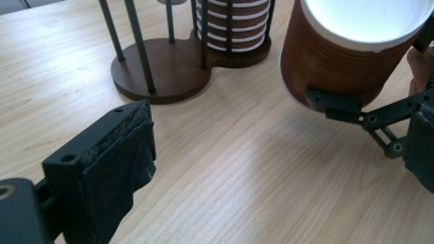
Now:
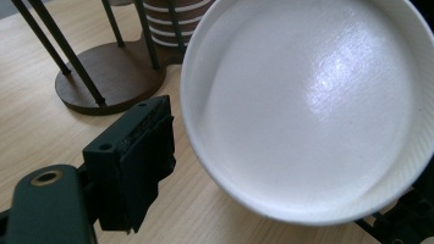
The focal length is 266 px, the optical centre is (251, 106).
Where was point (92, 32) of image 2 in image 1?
[143, 25]
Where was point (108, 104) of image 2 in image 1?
[158, 94]
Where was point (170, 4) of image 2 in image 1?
[229, 11]
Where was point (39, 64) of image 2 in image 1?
[94, 47]
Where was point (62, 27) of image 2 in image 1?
[116, 17]
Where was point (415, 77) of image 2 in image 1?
moved
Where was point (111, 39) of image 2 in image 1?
[160, 35]
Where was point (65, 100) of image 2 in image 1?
[119, 85]
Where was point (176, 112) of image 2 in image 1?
[219, 112]
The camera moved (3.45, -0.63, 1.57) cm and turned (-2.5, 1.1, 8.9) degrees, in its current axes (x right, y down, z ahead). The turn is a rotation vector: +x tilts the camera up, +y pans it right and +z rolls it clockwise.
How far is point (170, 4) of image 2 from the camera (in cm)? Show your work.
Match in image 1: (229, 11)
Lens distortion: small
With the camera's turn undone = (229, 11) rotated by (2.5, -1.1, -8.9) degrees = (208, 3)
Shift in x = 208 - 170 = 38 px
Pixels from centre = 208 - 251 = -43 px
Depth = (focal length · move right - pixels from centre · move ahead) / shift = (266 · 3.45 - (-43) · 1.57) / 38 = (917.7 - (-67.51)) / 38 = 985.21 / 38 = 25.9 cm
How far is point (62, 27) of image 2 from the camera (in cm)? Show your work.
Match in image 1: (116, 17)
Lens distortion: small
With the camera's turn undone = (116, 17) rotated by (2.5, -1.1, -8.9) degrees = (94, 26)
Shift in x = 94 - 62 = 32 px
Pixels from centre = 94 - 251 = -157 px
Depth = (focal length · move right - pixels from centre · move ahead) / shift = (266 · 3.45 - (-157) · 1.57) / 32 = (917.7 - (-246.49)) / 32 = 1164.19 / 32 = 36.4 cm
